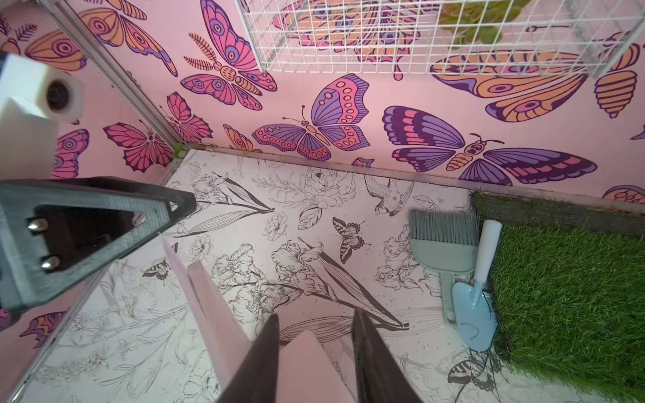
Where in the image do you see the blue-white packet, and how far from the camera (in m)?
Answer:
I'd need a view that shows the blue-white packet, and this one doesn't.
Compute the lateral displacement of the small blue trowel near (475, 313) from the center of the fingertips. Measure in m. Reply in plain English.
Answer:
Laterally, the small blue trowel near (475, 313) lies away from the gripper tips by 0.251 m to the right.
